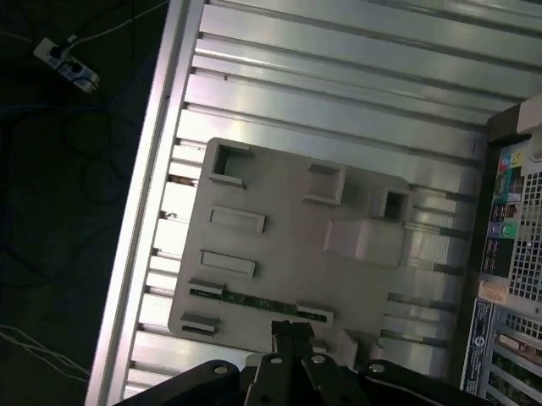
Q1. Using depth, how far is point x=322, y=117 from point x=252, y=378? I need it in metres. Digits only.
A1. 0.298

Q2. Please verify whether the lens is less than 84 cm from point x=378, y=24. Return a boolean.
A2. true

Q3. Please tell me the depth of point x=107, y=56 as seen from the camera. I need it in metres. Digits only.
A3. 1.181

